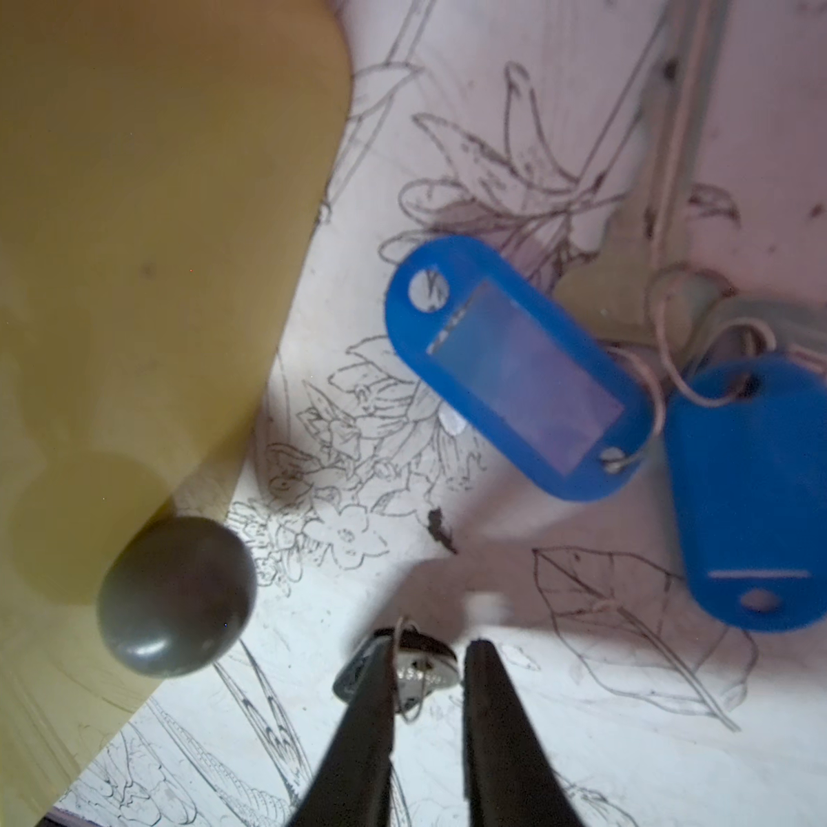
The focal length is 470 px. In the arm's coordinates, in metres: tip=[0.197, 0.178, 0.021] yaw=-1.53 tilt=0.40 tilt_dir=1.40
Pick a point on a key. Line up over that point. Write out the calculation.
Key: at (425, 666)
Spot straight below the gripper: (461, 612)
Error right in the image ≈ -0.008 m
Error up in the image ≈ -0.015 m
Image right, in the arm's axes = (cos(yaw), sin(yaw)) = (cos(-1.53), sin(-1.53)) = (0.041, -0.999)
Image up, in the arm's axes = (-sin(yaw), cos(yaw)) = (0.999, 0.041)
Move = error right × image right + error up × image up = -0.008 × (0.041, -0.999) + (-0.015) × (0.999, 0.041) = (-0.015, 0.007) m
Goal = tip + move = (0.197, 0.178) + (-0.015, 0.007) = (0.182, 0.185) m
Length of the move = √((-0.015)² + 0.007²) = 0.017 m
Lined up before the move (within 0.02 m)? 0.017 < 0.02, so yes
